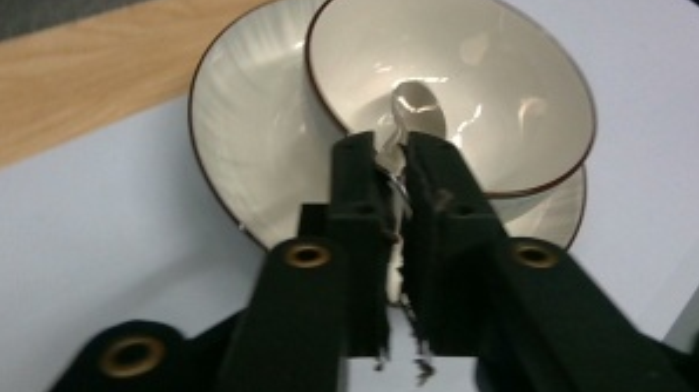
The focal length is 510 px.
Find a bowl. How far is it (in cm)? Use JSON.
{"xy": [406, 26], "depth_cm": 22.8}
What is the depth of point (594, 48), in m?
0.356
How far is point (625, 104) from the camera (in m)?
0.324
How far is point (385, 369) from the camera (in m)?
0.193
